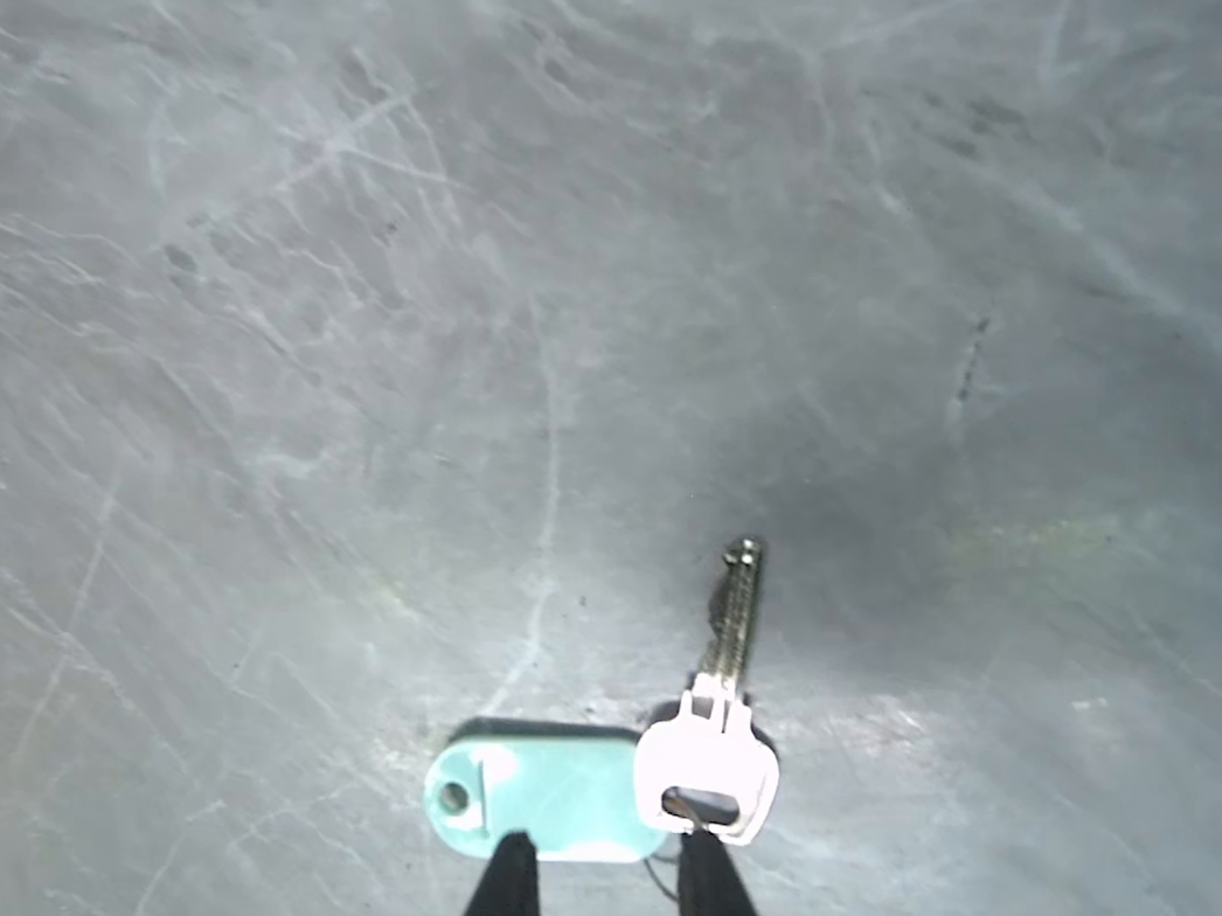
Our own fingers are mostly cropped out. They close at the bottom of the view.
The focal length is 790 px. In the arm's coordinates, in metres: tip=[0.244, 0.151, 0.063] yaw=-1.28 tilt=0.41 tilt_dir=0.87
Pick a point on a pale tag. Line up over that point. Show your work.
Pale tag: pixel (556, 796)
Going straight down, the gripper lands at: (680, 690)
Gap right in the image ≈ -0.023 m
Gap up in the image ≈ -0.021 m
Image right, in the arm's axes = (cos(yaw), sin(yaw)) = (cos(-1.28), sin(-1.28)) = (0.287, -0.958)
Image up, in the arm's axes = (-sin(yaw), cos(yaw)) = (0.958, 0.287)
Move = gap right × image right + gap up × image up = -0.023 × (0.287, -0.958) + (-0.021) × (0.958, 0.287) = (-0.027, 0.016) m
New position = tip + move = (0.244, 0.151) + (-0.027, 0.016) = (0.217, 0.167) m
Length of the move = √((-0.027)² + 0.016²) = 0.031 m
Lined up to begin with (within 0.02 m)? 0.031 ≥ 0.02, so no
